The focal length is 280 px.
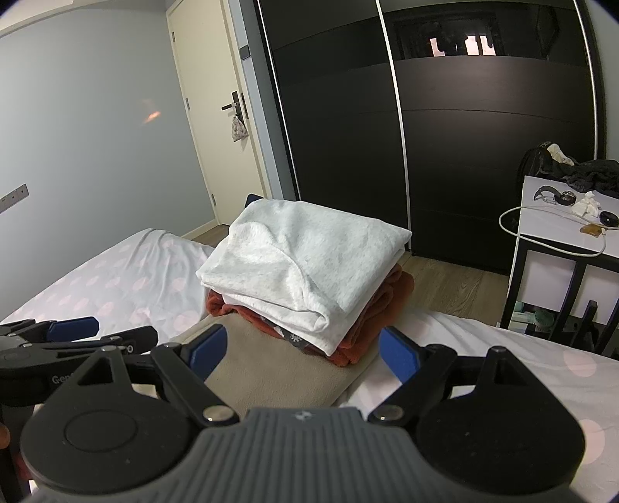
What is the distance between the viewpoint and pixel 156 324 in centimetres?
59.6

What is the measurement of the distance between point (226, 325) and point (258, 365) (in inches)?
4.48

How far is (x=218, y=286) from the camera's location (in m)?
0.401

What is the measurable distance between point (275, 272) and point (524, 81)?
1085 mm

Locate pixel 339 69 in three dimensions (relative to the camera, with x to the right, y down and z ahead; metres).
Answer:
(0.149, -0.858, 1.143)

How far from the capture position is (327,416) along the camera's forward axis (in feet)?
0.177

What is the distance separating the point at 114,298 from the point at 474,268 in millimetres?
1519

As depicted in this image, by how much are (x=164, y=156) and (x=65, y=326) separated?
207.5 centimetres

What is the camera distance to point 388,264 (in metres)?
0.400

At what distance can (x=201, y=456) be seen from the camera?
0.040 meters

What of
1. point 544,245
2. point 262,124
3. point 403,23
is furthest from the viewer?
point 262,124

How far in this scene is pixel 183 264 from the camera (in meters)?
0.843

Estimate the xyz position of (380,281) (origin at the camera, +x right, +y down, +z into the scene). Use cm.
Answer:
(10.2, 3.9, 38.8)

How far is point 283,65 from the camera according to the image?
4.274ft

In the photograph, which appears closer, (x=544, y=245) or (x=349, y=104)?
(x=544, y=245)

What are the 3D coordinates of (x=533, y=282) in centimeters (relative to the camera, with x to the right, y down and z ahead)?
(40.7, 5.2, 39.8)

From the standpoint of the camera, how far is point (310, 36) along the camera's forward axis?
1118 mm

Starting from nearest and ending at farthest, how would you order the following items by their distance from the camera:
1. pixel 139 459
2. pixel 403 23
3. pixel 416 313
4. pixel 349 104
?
pixel 139 459, pixel 416 313, pixel 403 23, pixel 349 104

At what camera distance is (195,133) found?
1.937 metres

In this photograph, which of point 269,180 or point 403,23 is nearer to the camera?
point 403,23

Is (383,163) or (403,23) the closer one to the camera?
(403,23)

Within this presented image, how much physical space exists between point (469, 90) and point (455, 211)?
53.9 centimetres

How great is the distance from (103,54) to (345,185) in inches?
78.75
